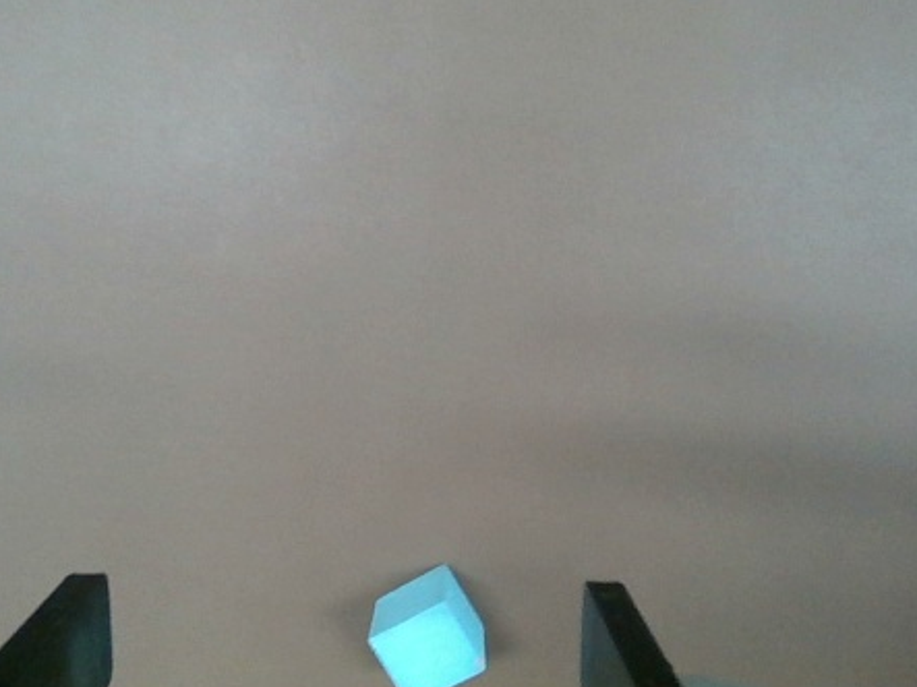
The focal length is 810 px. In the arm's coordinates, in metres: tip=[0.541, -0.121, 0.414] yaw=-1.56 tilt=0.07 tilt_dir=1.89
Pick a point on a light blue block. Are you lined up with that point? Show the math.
Light blue block: at (425, 636)
Where the gripper would land: (424, 341)
Offset right in the picture ~ 0.000 m
Offset up in the picture ~ -0.199 m
Picture right, in the arm's axes = (cos(yaw), sin(yaw)) = (cos(-1.56), sin(-1.56)) = (0.011, -1.000)
Picture up, in the arm's axes = (-sin(yaw), cos(yaw)) = (1.000, 0.011)
Move = offset right * picture right + offset up * picture up = 0.000 * (0.011, -1.000) + (-0.199) * (1.000, 0.011) = (-0.199, -0.002) m
Target = tip + move = (0.541, -0.121) + (-0.199, -0.002) = (0.342, -0.123) m
Distance to move = sqrt((-0.199)**2 + (-0.002)**2) = 0.199 m
Lined up (within 0.02 m)? 0.199 >= 0.02, so no
